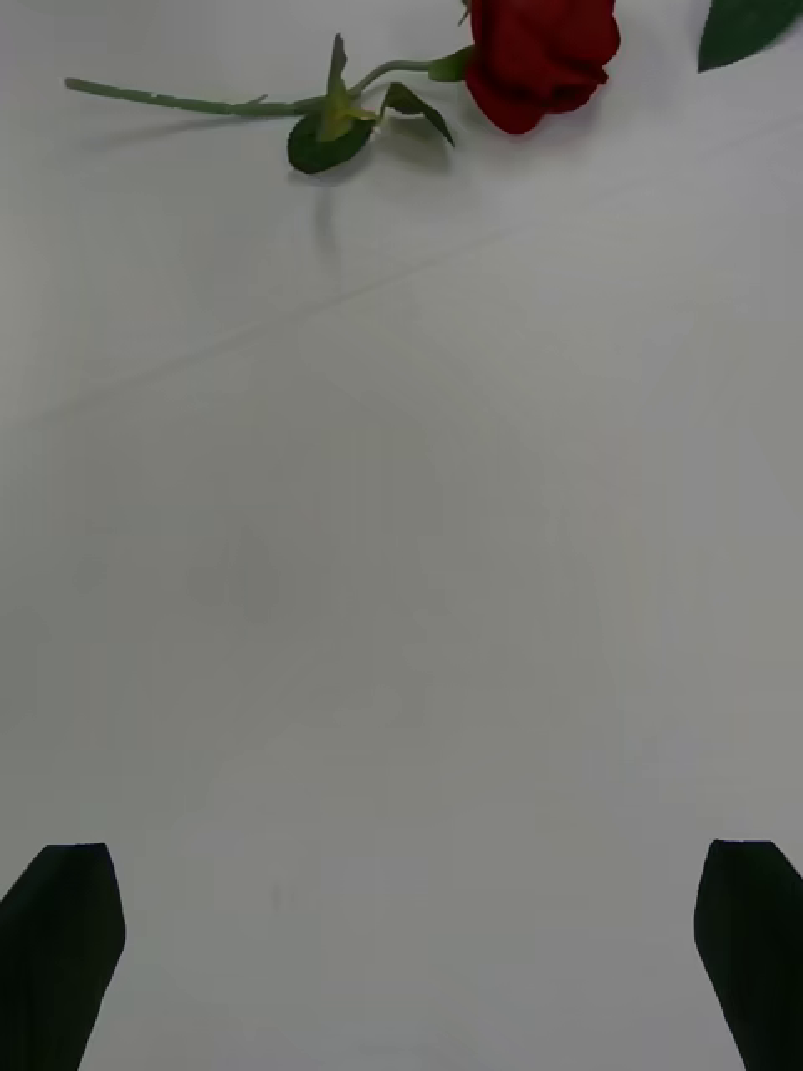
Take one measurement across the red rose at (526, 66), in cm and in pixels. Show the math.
Real size: about 6.6 cm
Opposite edges: (469, 66), (601, 66)
Apparent size = 601 - 469 = 132 px
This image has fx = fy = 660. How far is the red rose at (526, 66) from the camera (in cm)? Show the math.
Depth = focal length * real size / apparent size = 660 * 6.6 / 132 = 33.0 cm
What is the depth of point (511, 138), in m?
0.352
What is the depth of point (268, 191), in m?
0.369
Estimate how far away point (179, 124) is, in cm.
39.1
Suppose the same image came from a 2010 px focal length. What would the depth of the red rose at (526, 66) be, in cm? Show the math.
Depth = focal length * real size / apparent size = 2010 * 6.6 / 132 = 100.5 cm
